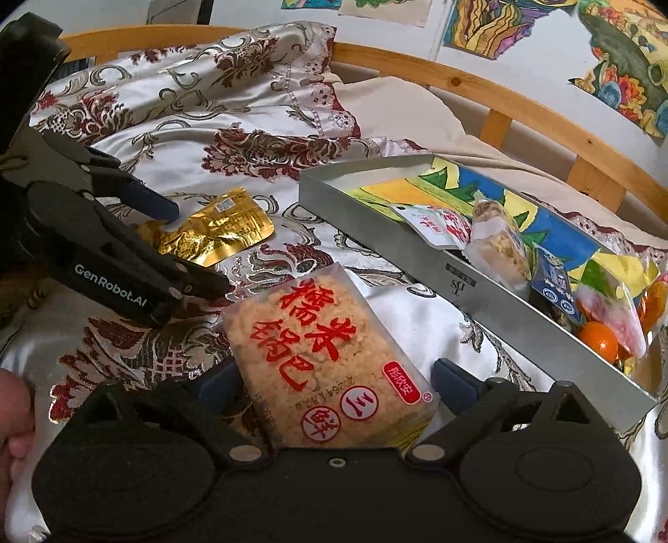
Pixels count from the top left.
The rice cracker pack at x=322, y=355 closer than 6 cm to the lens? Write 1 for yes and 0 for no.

0

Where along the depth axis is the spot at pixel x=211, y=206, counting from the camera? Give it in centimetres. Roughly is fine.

Approx. 22 cm

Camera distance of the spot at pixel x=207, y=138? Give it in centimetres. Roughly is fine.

Approx. 30 cm

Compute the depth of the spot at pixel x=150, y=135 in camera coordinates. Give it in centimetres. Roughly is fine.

Approx. 27 cm

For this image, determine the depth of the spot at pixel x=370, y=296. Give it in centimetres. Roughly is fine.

Approx. 19 cm

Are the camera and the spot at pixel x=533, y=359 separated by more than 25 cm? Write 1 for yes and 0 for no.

0

